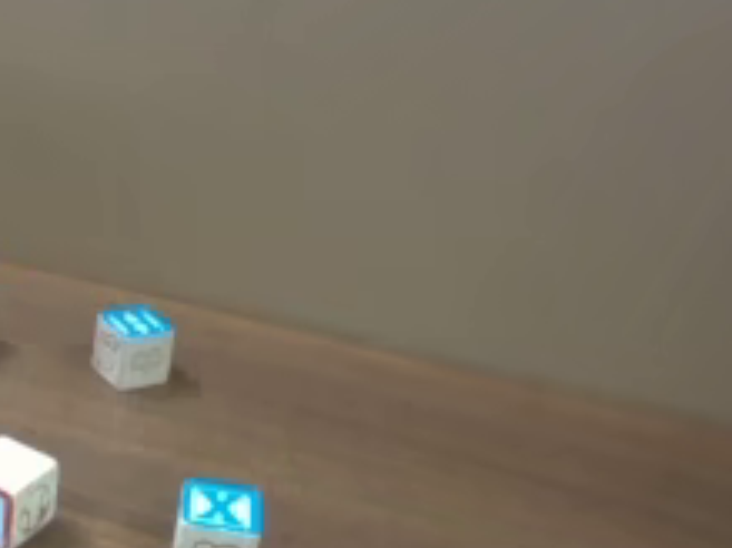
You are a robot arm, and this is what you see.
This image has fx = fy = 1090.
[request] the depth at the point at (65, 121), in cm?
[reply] 61.7cm.
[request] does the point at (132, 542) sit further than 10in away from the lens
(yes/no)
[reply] Yes.
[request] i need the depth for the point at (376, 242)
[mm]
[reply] 627mm.
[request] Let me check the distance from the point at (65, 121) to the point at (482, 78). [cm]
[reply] 23.1cm.
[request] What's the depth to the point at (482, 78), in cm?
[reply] 59.3cm.
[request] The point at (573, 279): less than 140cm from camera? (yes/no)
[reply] Yes.
